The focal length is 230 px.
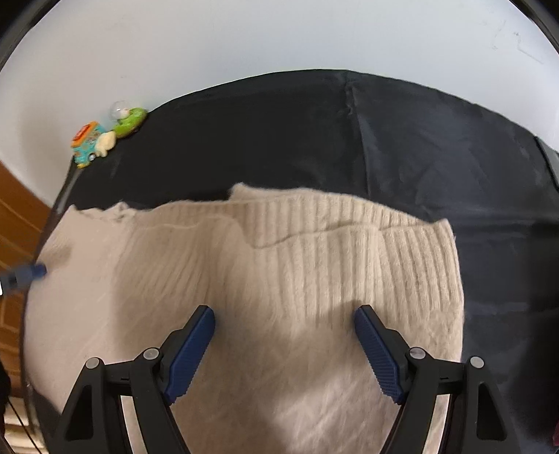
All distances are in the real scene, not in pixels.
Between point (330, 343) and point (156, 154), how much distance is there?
32.3cm

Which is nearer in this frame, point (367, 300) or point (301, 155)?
point (367, 300)

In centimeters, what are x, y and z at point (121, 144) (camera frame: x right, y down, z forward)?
(-29.4, -15.9, 32.6)

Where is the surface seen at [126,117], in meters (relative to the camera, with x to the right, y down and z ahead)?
(-0.280, -0.207, 0.309)

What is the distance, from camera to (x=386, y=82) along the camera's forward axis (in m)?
0.315

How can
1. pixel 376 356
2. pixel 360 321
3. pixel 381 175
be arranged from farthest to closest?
pixel 381 175 → pixel 360 321 → pixel 376 356

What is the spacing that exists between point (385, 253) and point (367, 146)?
0.152m

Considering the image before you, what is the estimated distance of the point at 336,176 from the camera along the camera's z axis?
0.218 m

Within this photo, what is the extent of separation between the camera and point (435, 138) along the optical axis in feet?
0.788

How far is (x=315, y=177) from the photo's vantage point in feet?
0.722

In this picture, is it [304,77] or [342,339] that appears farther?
[304,77]

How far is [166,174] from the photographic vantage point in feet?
0.858

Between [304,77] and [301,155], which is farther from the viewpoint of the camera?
[304,77]

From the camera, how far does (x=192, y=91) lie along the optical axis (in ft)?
1.130

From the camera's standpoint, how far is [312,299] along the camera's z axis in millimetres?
128

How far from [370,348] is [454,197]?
7.78 inches

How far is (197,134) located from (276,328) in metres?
0.281

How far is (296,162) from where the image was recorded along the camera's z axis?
0.235 metres

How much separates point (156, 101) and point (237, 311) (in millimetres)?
425

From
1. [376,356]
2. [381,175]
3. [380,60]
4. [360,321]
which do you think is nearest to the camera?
[376,356]

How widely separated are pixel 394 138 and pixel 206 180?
233 millimetres

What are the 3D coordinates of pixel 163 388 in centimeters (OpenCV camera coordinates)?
(-4.1, 5.6, 5.6)

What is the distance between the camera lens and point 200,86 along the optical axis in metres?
0.339
